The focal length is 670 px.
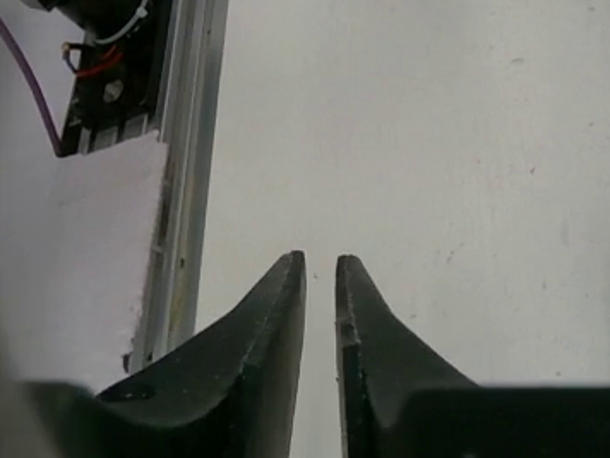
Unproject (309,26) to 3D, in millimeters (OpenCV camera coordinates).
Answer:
(3, -135, 443)

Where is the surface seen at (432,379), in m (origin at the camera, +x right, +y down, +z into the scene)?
(0.016, 0.018, 0.082)

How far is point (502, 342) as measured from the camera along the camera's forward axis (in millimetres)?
289

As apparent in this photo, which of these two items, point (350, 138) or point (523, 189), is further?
point (350, 138)

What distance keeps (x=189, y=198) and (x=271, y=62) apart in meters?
0.106

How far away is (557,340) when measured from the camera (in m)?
0.277

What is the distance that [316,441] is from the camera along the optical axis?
32.0cm

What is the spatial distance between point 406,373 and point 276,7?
1.395ft

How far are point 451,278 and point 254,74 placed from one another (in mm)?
215

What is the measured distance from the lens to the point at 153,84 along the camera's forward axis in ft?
1.665

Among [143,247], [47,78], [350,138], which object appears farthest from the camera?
[47,78]

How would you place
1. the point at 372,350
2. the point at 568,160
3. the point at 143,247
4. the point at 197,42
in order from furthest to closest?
1. the point at 197,42
2. the point at 143,247
3. the point at 568,160
4. the point at 372,350

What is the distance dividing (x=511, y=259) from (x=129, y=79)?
0.347m

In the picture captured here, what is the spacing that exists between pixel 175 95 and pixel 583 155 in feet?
0.994

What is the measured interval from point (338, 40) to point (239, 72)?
0.258 ft

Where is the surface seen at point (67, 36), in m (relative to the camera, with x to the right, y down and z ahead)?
(-0.217, -0.176, 0.618)

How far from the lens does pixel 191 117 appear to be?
478mm

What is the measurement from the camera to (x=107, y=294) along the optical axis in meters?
0.443

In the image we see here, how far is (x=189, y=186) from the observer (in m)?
0.451

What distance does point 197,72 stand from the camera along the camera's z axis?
49.5 cm

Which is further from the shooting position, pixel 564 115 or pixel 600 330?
pixel 564 115

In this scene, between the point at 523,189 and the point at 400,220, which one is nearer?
the point at 523,189

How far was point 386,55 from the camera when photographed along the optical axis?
39.5cm
